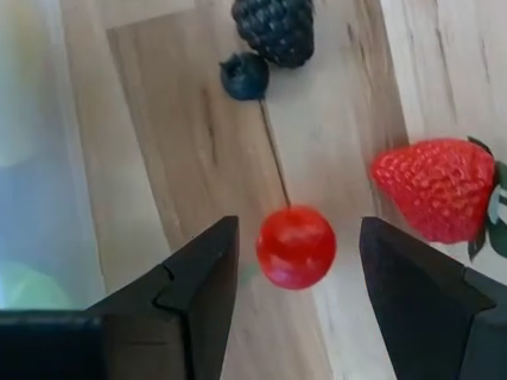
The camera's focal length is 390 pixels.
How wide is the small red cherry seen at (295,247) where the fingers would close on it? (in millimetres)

23 millimetres

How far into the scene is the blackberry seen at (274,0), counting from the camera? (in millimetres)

101 millimetres

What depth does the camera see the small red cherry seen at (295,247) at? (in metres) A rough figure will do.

0.11 metres

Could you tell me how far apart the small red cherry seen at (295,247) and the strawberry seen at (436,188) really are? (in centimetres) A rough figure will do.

4 centimetres

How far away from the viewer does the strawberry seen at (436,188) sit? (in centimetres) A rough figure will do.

11 centimetres

